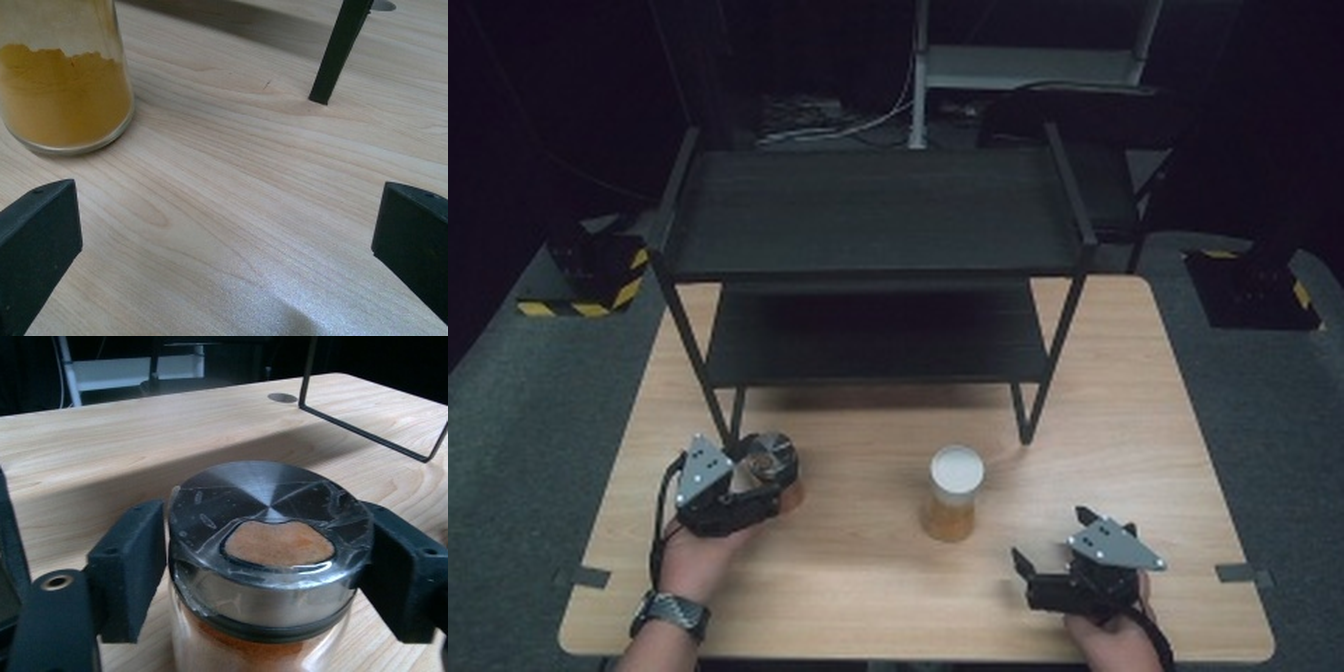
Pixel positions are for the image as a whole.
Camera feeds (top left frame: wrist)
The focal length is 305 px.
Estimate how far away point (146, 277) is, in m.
0.102
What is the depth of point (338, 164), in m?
0.142
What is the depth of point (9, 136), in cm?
14.2
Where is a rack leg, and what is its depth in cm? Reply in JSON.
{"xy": [335, 48], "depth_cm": 15.3}
